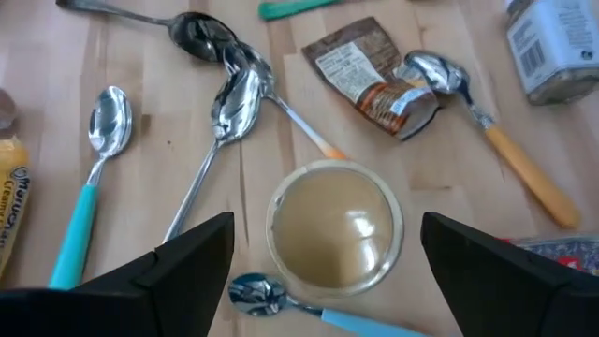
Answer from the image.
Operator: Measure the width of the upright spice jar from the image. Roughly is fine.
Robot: 6 cm
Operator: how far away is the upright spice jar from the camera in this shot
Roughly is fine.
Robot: 13 cm
